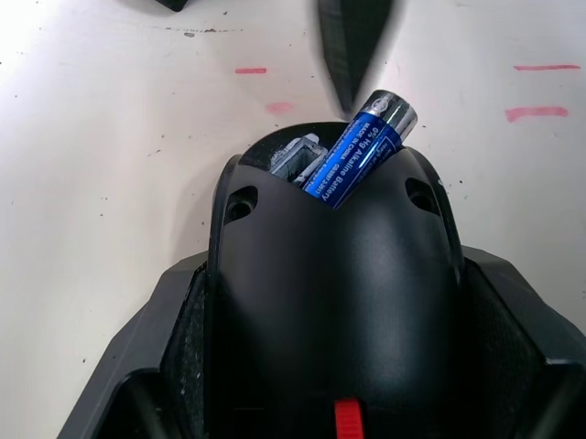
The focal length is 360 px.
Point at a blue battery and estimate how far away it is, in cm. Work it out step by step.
Position in the image: (385, 121)
Edge pixels: (324, 202), (403, 99)
Size in pixels = √((403 - 324)² + (202 - 99)²) = 130 px
Physical size ≈ 3.2 cm
Distance from the camera = focal length · physical size / size in pixels = 360 · 3.2 / 130 = 8.9 cm
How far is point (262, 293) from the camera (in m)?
0.074
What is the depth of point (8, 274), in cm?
10.6
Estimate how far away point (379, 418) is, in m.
0.067
